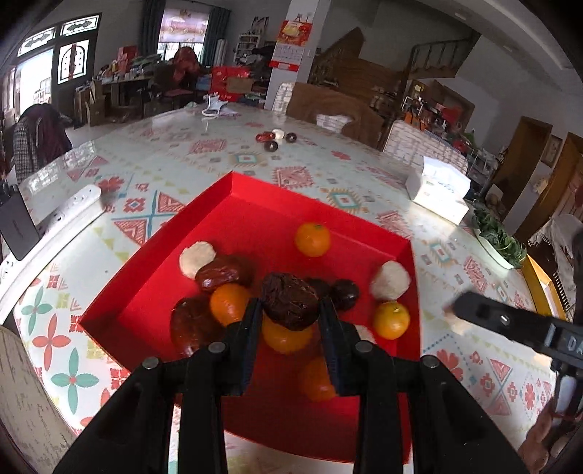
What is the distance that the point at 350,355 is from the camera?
76 mm

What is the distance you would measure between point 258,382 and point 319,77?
12.813 ft

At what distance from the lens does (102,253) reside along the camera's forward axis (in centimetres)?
16.6

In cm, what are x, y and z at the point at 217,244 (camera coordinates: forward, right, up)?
(20.9, -7.0, 0.2)

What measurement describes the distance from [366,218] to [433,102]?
320.4 cm

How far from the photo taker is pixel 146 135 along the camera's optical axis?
1.226 ft

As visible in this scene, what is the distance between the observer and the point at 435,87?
2.778 metres

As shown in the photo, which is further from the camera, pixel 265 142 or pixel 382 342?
pixel 265 142

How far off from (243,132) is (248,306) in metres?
0.467

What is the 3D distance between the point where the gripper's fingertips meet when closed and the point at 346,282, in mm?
69

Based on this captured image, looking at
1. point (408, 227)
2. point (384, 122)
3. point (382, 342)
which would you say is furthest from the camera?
point (384, 122)

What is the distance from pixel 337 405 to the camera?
0.127m

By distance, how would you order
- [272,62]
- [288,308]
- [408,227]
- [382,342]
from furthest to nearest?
[272,62] > [408,227] > [382,342] > [288,308]

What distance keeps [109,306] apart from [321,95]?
0.944 meters

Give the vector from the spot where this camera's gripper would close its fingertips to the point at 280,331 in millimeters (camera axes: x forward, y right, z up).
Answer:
(5, -6, -20)

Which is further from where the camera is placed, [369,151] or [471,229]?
[369,151]

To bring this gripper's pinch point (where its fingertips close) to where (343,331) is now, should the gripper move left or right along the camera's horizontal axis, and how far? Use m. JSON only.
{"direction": "right", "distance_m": 0.022}

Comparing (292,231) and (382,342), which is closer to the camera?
(382,342)

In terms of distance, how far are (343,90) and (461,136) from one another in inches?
76.80

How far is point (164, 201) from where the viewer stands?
239 mm

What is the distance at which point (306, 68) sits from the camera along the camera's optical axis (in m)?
1.964

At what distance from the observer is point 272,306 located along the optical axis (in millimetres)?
109

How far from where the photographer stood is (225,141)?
1.322ft

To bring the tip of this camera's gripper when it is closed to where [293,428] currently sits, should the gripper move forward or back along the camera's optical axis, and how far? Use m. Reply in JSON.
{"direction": "back", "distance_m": 0.020}

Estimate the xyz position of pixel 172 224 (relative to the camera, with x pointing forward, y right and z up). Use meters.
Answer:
(0.177, -0.103, 0.019)

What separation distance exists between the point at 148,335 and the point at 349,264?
7.88 inches

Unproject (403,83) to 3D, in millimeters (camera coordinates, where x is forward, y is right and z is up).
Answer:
(2224, 1586, 2270)
